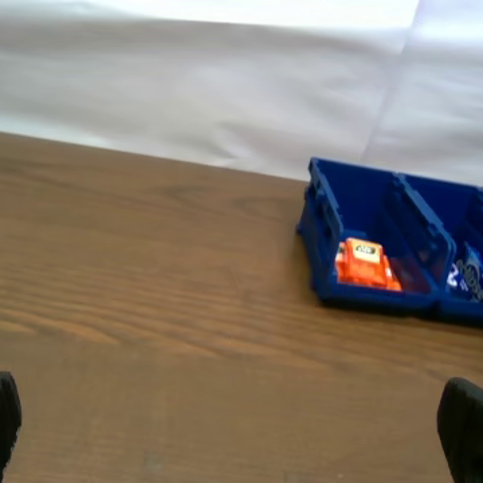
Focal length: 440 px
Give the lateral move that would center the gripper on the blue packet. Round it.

22 cm right.

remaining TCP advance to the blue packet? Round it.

29 cm.

